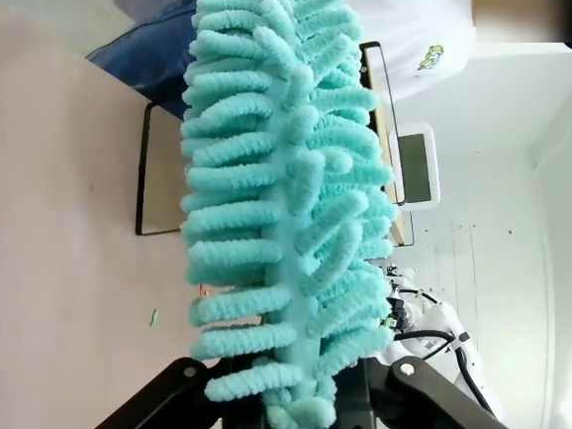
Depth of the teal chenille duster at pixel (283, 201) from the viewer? around 9.7 centimetres
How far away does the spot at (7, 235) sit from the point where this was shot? around 30.0 centimetres
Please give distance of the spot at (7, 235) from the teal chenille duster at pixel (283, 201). around 36.1 centimetres
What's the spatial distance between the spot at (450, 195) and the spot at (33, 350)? around 420.2 centimetres
